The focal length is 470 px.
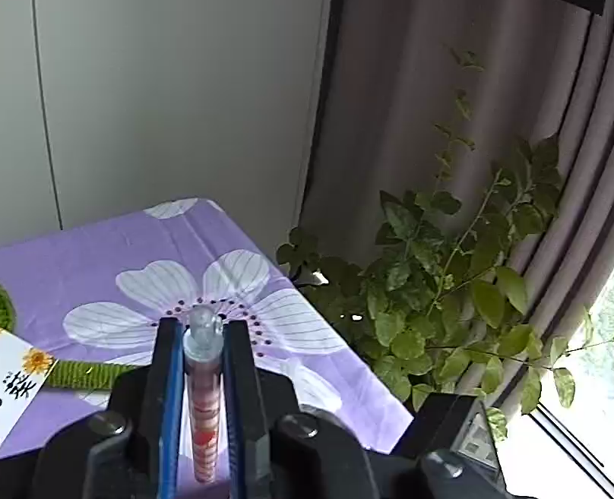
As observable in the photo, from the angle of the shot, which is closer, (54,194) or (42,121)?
(42,121)

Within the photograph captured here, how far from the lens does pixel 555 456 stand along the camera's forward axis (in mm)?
1064

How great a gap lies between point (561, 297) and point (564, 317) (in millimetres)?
38

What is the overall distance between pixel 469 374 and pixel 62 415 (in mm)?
665

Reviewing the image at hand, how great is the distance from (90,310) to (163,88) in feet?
1.415

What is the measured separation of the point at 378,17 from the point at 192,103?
0.392m

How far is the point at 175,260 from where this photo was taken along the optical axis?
1.656 feet

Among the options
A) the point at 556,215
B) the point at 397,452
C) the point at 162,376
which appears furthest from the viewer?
the point at 556,215

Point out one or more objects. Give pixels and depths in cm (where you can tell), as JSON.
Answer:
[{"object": "leafy plant", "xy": [443, 298], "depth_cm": 72.1}, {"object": "purple flowered table", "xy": [131, 260], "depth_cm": 49.2}, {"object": "pink checked pen", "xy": [205, 404]}]

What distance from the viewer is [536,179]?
2.227 ft

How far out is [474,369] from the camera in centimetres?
76.3

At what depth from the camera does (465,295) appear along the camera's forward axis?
2.497ft

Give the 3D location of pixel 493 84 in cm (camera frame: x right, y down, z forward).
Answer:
(31.0, -25.2, 67.6)

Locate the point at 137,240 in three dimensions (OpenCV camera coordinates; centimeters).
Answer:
(-19.6, -1.0, 51.8)

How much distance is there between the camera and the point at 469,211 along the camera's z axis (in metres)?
0.748

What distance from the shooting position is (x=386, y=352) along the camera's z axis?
0.720 m

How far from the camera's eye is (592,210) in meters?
0.623
